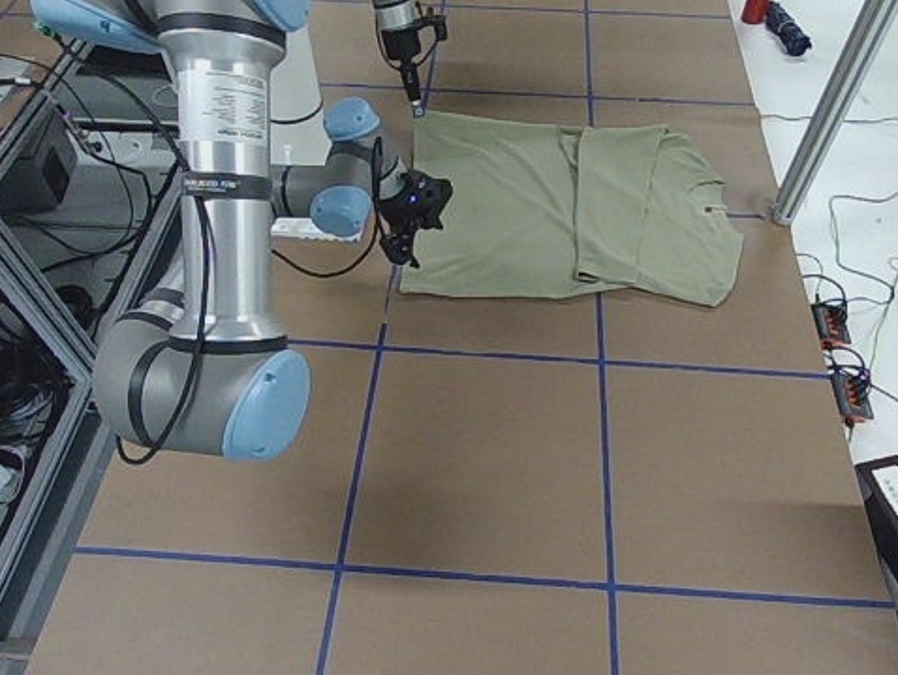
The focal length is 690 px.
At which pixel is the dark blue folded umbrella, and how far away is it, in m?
(780, 25), 2.018 m
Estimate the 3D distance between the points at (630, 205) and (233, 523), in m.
0.989
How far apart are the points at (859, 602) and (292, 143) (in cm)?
121.1
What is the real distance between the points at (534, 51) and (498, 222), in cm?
64.9
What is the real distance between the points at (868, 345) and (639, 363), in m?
0.520
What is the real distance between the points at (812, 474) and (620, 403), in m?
0.320
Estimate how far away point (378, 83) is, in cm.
171.5
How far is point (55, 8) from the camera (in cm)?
63.6
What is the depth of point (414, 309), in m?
1.304
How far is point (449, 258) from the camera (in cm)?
137.1
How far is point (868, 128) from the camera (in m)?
1.796
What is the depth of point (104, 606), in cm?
98.7
